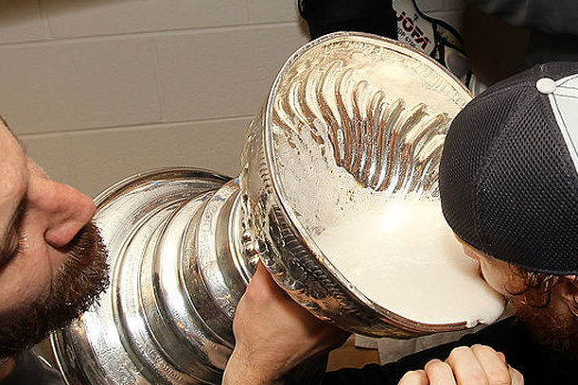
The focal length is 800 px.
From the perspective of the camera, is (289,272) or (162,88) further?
(162,88)

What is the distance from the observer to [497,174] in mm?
744

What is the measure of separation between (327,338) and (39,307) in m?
0.29

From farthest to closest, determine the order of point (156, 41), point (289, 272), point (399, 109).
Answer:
1. point (156, 41)
2. point (399, 109)
3. point (289, 272)

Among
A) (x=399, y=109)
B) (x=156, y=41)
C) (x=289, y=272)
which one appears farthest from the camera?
(x=156, y=41)

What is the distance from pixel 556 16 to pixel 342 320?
66 cm

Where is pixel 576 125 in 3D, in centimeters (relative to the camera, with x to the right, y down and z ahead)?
(26, -6, 75)

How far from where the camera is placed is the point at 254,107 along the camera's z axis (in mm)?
1945

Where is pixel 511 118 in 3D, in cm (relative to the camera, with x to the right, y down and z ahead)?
(21, -7, 76)

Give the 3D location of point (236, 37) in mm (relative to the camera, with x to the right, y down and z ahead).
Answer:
(-123, -357, 1851)

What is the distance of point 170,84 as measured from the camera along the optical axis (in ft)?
6.21

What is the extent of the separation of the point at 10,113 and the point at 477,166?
1.40 meters

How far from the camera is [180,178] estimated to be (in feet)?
3.73

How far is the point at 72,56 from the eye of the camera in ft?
6.02

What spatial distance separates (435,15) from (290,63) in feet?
3.87

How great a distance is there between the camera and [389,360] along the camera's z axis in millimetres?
1674

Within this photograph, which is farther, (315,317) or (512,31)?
(512,31)

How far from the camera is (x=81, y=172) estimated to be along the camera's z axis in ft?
6.42

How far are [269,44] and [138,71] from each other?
31 centimetres

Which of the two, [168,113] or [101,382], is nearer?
[101,382]

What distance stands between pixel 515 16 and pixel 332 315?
701 mm

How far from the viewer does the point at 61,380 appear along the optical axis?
2.96ft

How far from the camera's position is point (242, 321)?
83 cm
